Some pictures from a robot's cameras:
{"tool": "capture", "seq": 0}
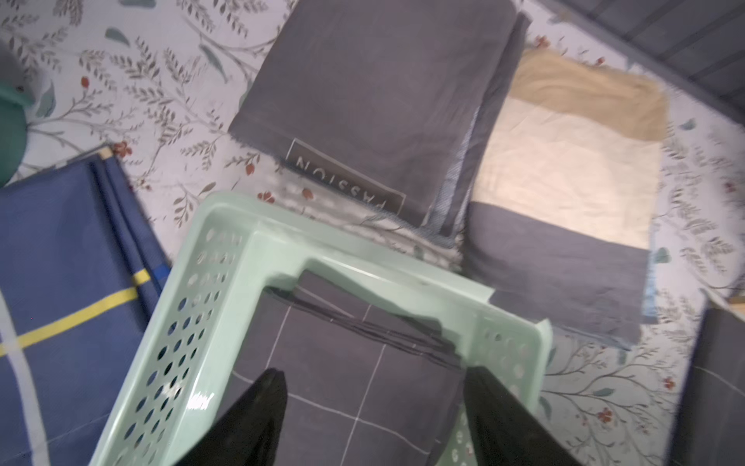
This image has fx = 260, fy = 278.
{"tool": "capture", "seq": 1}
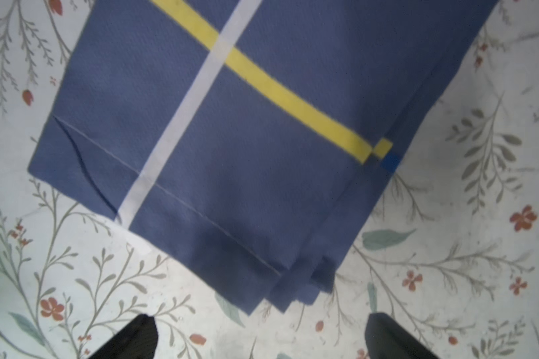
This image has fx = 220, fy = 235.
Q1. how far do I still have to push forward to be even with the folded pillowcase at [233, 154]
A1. 0.05 metres

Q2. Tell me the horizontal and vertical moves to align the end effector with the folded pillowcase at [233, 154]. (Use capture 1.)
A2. Left 0.01 metres and up 0.05 metres

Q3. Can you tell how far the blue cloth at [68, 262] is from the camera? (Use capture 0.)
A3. 0.20 metres

